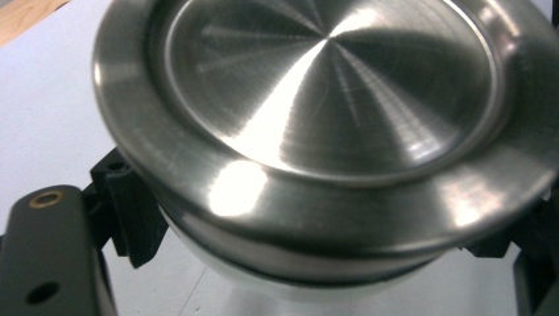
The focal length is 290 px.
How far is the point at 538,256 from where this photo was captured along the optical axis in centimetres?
6.2

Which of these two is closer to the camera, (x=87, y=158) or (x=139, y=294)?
(x=139, y=294)

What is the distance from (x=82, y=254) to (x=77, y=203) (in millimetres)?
18

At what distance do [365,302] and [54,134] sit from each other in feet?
0.878

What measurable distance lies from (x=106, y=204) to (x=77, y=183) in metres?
0.170

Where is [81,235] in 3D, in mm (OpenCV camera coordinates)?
(-42, 16, 60)

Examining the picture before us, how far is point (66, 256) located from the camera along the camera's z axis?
5.5 cm

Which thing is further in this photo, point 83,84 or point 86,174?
point 83,84

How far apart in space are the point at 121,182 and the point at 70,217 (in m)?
0.014

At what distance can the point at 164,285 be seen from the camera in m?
0.177

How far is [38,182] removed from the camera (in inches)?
8.38

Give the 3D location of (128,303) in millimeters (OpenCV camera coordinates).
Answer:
(-92, 88, 172)

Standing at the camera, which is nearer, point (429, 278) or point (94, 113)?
point (429, 278)

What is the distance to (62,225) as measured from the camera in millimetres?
62

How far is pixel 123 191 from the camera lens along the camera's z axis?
2.96 inches

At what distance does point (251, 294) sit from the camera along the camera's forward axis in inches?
6.86

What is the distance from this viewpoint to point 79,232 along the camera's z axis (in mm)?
61
